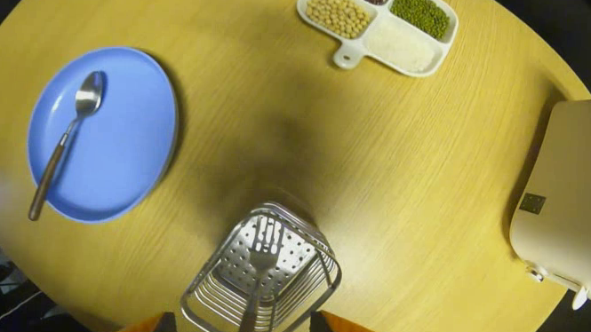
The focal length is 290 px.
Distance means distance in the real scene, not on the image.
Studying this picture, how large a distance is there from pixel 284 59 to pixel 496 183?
0.268 m

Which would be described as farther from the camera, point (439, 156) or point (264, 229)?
point (439, 156)

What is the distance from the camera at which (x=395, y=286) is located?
258mm

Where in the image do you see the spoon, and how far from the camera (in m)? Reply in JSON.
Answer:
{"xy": [67, 138], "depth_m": 0.243}

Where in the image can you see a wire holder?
[259,277]

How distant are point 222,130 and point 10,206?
0.332 metres

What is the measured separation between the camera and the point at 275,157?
264mm

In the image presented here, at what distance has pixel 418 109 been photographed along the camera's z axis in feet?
0.889

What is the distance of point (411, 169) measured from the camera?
0.875 ft

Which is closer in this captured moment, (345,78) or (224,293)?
(224,293)

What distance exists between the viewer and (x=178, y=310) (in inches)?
9.93

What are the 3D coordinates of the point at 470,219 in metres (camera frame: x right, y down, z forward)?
(0.189, 0.055, 0.265)

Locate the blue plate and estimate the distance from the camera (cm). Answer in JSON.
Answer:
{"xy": [124, 143], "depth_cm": 25.8}

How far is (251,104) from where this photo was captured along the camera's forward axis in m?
0.267

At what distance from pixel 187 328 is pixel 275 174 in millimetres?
213

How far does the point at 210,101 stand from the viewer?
0.875 ft

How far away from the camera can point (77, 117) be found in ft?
0.820

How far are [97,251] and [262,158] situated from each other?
21.8cm

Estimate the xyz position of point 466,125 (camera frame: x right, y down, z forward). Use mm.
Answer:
(184, -56, 272)
